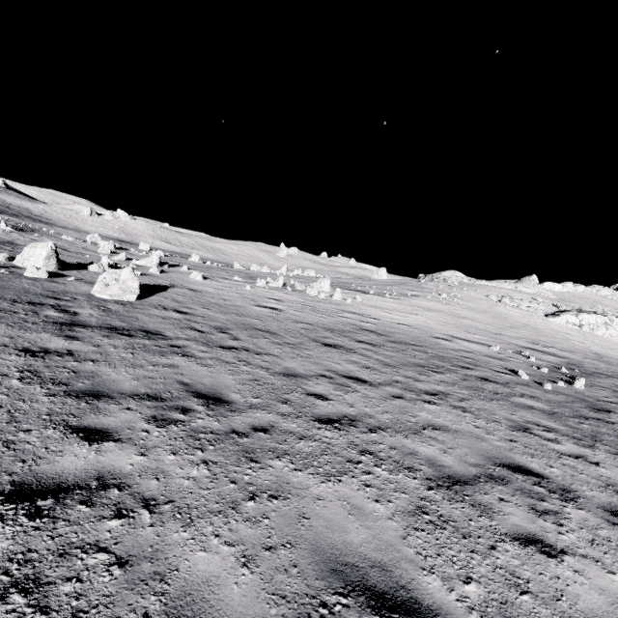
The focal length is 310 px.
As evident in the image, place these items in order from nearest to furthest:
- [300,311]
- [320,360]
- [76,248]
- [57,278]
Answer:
[320,360]
[57,278]
[300,311]
[76,248]

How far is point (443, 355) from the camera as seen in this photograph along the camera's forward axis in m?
13.6

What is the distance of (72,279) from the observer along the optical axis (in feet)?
43.9

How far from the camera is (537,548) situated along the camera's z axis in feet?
12.4

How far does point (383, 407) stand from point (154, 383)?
189 inches

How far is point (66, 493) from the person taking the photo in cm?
310

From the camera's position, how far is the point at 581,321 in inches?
1436

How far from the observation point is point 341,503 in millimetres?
3816

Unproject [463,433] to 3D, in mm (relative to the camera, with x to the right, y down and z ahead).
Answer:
(3271, 2635, 6562)

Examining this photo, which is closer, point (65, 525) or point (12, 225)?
point (65, 525)

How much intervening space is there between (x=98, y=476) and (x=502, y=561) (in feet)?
15.1

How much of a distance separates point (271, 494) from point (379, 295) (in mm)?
27761

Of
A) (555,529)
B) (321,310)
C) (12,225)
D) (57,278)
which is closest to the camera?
(555,529)

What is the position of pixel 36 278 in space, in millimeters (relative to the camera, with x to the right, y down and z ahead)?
(-10808, -1205, 12242)

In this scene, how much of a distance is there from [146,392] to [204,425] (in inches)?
55.2

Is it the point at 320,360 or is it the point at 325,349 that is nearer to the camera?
the point at 320,360

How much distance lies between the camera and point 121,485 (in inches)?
132

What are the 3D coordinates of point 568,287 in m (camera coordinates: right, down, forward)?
(51.50, -4.32, 61.38)

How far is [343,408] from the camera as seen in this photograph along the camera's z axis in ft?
21.3

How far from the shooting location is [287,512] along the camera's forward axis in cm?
350

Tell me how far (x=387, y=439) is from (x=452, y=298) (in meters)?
35.0

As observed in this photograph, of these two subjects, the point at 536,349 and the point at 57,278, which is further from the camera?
the point at 536,349

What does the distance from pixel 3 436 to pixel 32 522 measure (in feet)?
5.04
